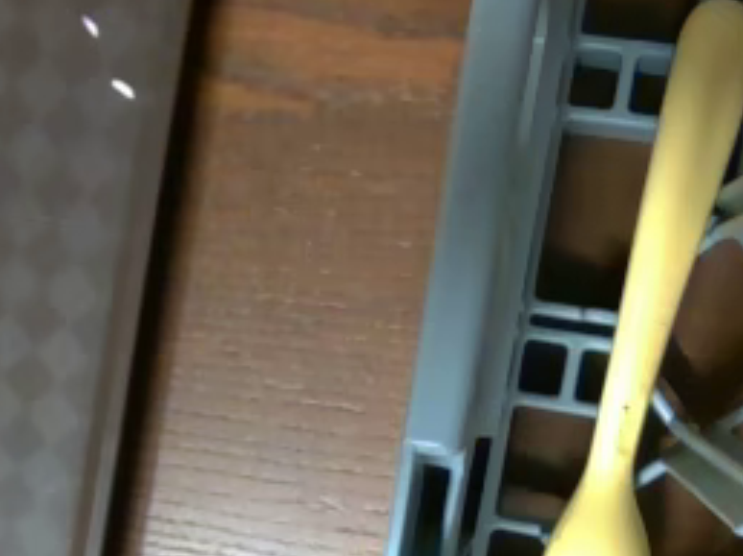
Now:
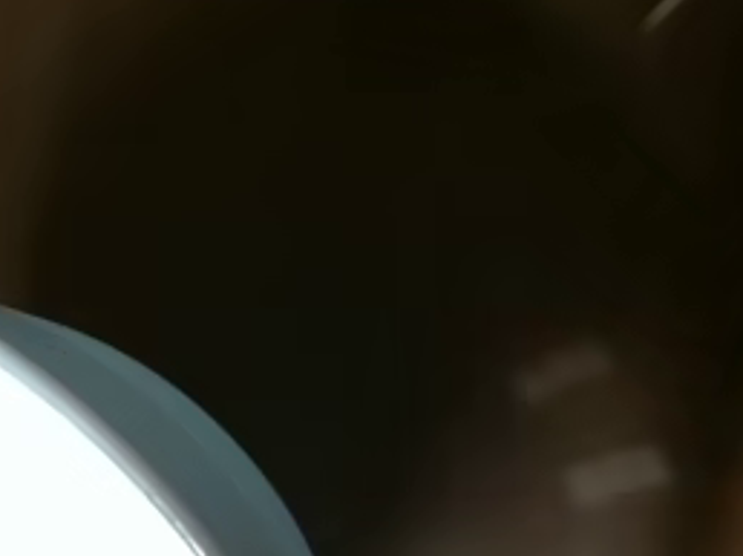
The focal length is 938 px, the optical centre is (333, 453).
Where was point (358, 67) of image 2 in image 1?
out of view
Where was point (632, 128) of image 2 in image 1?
out of view
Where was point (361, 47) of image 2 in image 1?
out of view
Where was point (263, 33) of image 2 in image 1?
out of view
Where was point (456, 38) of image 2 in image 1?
out of view
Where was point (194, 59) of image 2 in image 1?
out of view
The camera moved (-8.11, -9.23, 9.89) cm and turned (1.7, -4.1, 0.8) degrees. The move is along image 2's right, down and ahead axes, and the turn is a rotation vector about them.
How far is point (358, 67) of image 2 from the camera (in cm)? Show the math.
In image 1: out of view, so can't triangulate
Estimated depth ≈ 15.7 cm
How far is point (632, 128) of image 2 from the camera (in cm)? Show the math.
In image 1: out of view, so can't triangulate
Estimated depth ≈ 14.7 cm
